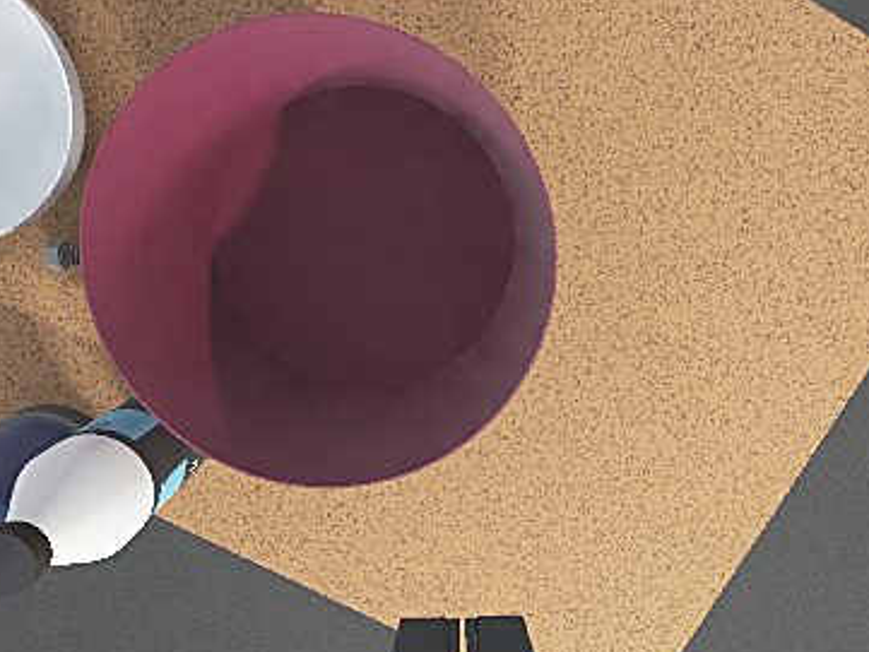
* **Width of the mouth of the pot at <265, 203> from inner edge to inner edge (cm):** 22
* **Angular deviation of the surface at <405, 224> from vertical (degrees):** 90
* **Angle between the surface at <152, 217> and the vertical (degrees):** 4
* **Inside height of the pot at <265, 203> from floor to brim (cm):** 16
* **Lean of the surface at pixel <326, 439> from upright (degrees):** 3
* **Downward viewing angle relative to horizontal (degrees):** 79
